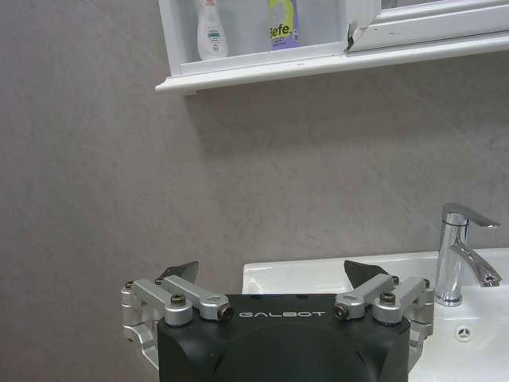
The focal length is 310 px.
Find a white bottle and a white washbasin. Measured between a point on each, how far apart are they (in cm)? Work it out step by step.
White bottle: pixel (212, 47), depth: about 50.2 cm
White washbasin: pixel (472, 356), depth: about 53.9 cm
Difference across the image: about 68.7 cm
Depth difference = 53.9 - 50.2 = 3.7 cm
Total distance = sqrt(difference across the image^2 + depth difference^2) = sqrt(68.7^2 + 3.7^2) = 68.8 cm
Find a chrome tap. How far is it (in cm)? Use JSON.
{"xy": [456, 215], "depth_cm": 51.9}
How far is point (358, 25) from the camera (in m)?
0.442
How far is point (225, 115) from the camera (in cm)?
60.6
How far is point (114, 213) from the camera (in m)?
0.690
